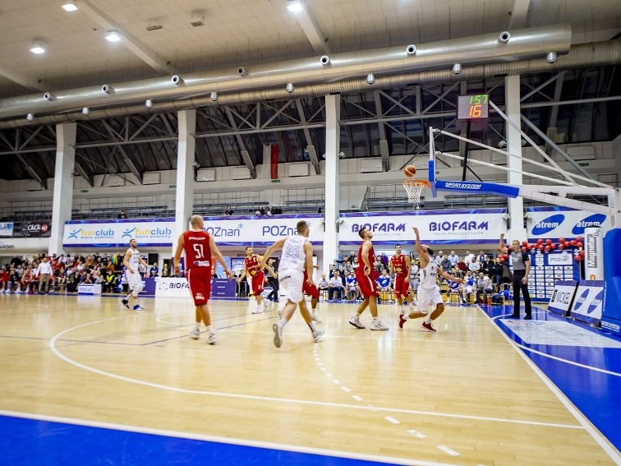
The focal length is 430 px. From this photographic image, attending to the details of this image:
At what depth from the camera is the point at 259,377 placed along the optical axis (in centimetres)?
425

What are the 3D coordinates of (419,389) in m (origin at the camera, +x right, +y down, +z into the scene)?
(1.00, 1.43, 3.92)

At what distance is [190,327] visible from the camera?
28.1 ft

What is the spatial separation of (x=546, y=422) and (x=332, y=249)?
60.2 ft

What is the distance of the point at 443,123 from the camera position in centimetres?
2556

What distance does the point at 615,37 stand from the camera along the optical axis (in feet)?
61.5

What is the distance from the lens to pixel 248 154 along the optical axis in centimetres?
2831

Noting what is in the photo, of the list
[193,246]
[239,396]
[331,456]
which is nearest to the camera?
[331,456]

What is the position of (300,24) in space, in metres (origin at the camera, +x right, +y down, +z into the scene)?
(-0.44, -8.90, 18.23)

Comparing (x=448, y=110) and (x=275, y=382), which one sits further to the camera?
(x=448, y=110)

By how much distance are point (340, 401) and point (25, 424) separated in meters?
2.21

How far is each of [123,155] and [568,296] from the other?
28696 millimetres

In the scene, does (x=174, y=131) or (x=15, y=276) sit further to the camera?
(x=174, y=131)

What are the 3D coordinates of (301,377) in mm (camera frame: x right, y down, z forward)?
(-95, 1442, 4261)

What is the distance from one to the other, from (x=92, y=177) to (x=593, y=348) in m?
34.4

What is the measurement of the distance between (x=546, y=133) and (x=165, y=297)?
73.8 feet

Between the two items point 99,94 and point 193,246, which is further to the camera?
point 99,94

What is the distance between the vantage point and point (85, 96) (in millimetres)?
21923

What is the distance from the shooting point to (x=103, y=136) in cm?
2922

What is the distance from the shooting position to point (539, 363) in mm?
5175

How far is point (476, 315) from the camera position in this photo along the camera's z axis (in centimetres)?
1239

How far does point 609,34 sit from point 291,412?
75.1 feet

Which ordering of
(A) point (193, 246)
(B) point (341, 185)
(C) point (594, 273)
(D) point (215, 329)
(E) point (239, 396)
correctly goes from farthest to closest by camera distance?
(B) point (341, 185)
(C) point (594, 273)
(D) point (215, 329)
(A) point (193, 246)
(E) point (239, 396)
